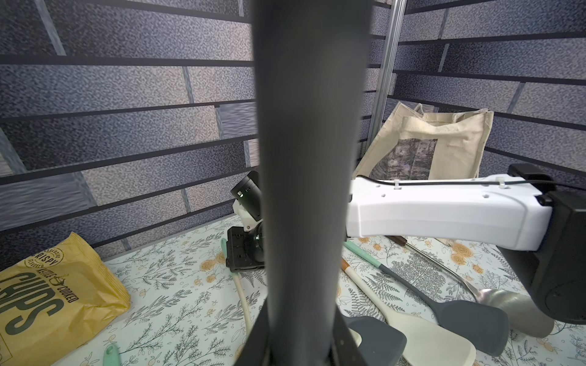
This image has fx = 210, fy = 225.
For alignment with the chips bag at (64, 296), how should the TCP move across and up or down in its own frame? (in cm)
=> left by 36.7; down by 21.0
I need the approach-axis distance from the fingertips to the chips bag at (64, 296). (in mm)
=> 151
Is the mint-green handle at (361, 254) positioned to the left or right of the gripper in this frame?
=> right
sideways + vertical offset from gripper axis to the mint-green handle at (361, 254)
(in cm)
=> right by 15.5; down by 27.7
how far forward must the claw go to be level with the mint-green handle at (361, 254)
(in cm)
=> 30.1
